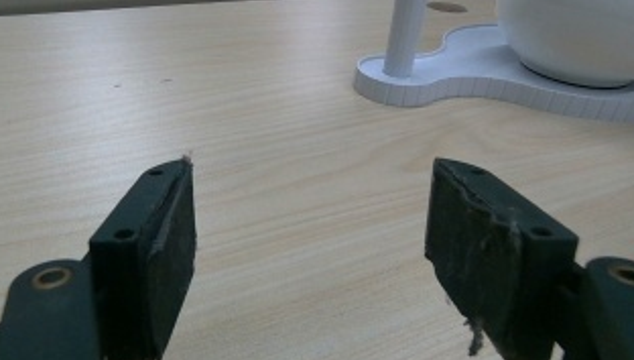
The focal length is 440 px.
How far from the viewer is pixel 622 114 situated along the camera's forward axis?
0.310 metres

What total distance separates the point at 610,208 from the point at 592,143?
0.071m

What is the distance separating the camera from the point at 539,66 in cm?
31.8

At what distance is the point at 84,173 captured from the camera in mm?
207

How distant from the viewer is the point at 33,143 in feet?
0.734

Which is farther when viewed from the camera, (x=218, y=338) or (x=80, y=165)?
(x=80, y=165)

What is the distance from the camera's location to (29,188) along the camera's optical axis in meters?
0.193

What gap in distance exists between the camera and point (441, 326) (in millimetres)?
160

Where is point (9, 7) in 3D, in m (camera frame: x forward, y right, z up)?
(1.287, -0.979, 0.548)

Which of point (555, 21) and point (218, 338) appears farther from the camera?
point (555, 21)

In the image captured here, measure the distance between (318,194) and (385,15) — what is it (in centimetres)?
34.5

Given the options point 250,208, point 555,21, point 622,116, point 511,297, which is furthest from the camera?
point 622,116

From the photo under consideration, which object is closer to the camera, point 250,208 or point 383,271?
point 383,271

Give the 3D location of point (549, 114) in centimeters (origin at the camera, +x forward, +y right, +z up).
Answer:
(30.9, 15.6, 4.4)

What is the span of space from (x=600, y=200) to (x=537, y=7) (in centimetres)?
13.5

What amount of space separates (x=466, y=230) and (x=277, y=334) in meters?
0.085

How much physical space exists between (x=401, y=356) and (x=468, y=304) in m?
0.068

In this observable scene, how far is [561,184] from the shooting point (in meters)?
0.241

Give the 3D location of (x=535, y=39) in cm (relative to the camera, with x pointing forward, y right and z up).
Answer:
(30.3, 14.5, 9.4)

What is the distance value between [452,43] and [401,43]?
3.90 inches

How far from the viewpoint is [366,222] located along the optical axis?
200 mm

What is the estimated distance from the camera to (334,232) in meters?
0.192

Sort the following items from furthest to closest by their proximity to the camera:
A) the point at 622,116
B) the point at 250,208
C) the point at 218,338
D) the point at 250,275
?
the point at 622,116 → the point at 250,208 → the point at 250,275 → the point at 218,338
